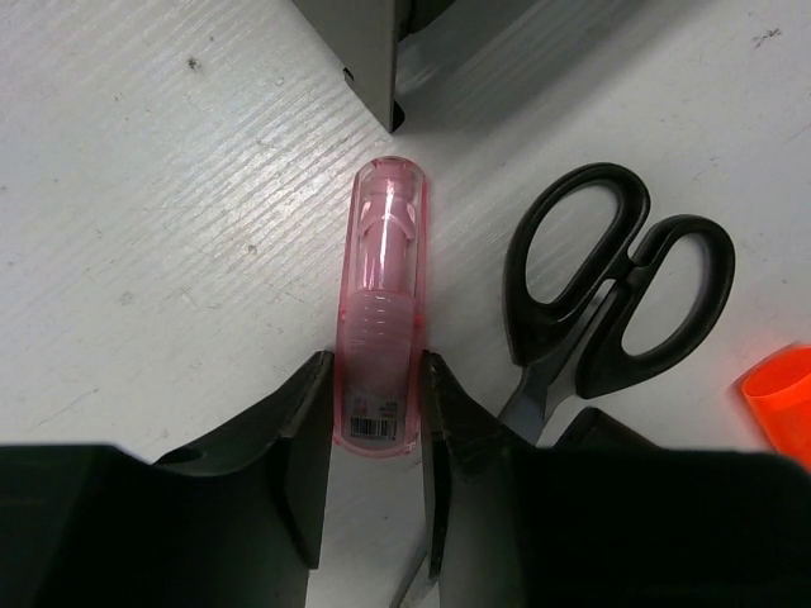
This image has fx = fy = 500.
**Question:** In the real world, how long is the pink tube seen at (x=379, y=304)? A rough figure will do.
**Answer:** Maybe 3 in.

**Question:** Looking at the picture, what's the actual width of the pink tube seen at (x=379, y=304)? A rough figure will do.
**Answer:** Roughly 1 in.

**Question:** What's the depth to the scissors seen at (x=570, y=355)? A rough figure will do.
**Answer:** The scissors seen at (x=570, y=355) sits about 6 in away.

**Question:** Compute the depth of the pink tube seen at (x=379, y=304) in camera coordinates. A rough figure will do.
**Answer:** The depth is 6 in.

